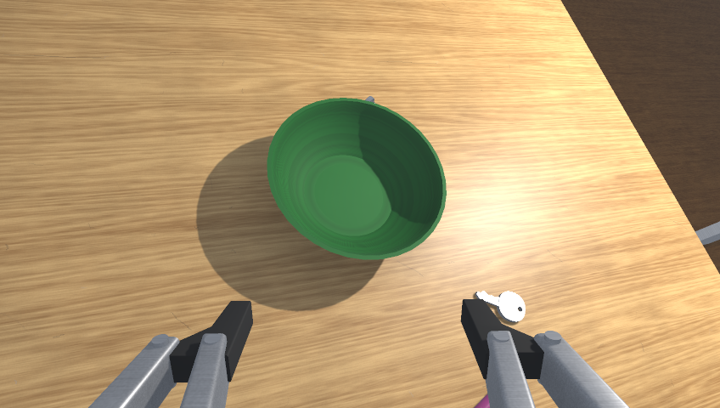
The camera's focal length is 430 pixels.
Checking: how far is the bowl seen at <357, 178> from my camera right now?
(A) 359 mm (B) 194 mm
(A)
Please tell me the depth of the key seen at <506, 304> as seen from the camera.
(A) 344 mm (B) 730 mm (C) 162 mm
(A)
Which one is less deep in the scene, the spot at <166, 200> or the spot at <238, 8>?
(A) the spot at <166, 200> (B) the spot at <238, 8>
(A)
From this vantage point, how far off is the spot at <41, 116>?
(A) 156 mm (B) 631 mm (C) 314 mm
(C)
The spot at <352, 352> is less than 610 mm from camera, true?
(A) Yes (B) No
(A)
